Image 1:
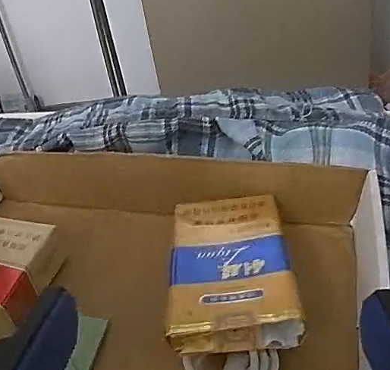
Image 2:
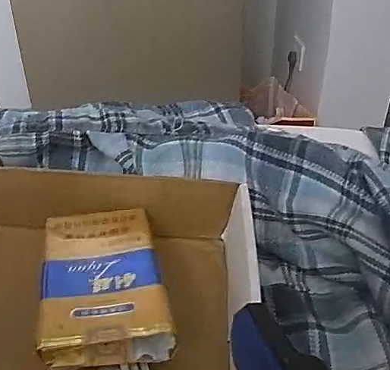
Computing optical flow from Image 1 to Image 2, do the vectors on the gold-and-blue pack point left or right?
left
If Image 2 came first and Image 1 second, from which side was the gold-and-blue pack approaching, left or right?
left
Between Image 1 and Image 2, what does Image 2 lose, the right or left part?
left
